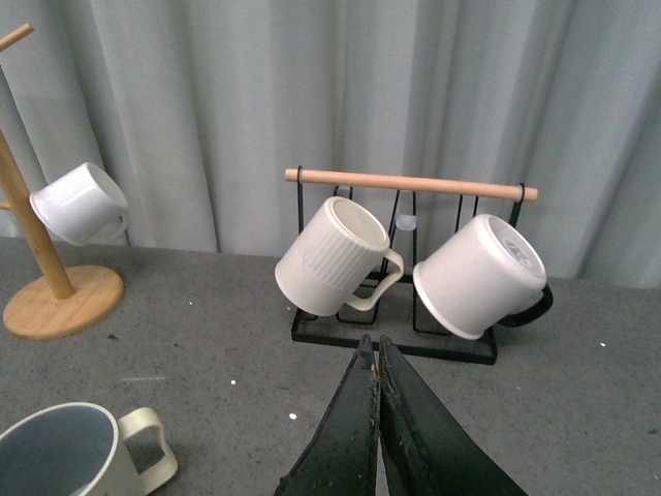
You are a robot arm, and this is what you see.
Operator: What's the camera's distance to the spot at pixel (115, 337)? Answer in a sentence.
Robot: The spot at pixel (115, 337) sits about 18.5 inches away.
Operator: What is the depth value of the spot at pixel (327, 281)? Answer in a sentence.
Robot: Its depth is about 15.4 inches.
Operator: Depth estimate for the spot at pixel (98, 371), please. Answer in a sentence.
Robot: It's about 16.9 inches away.
Operator: In this picture, how far from the camera is the spot at pixel (82, 178)? Tell me briefly.
Robot: Somewhere near 17.2 inches.
Operator: From the camera, how far is the spot at pixel (560, 26)? Tell me briefly.
Robot: Approximately 17.5 inches.
Operator: camera to the spot at pixel (48, 113) distance pls
Tell me briefly.
Robot: Estimated at 19.9 inches.
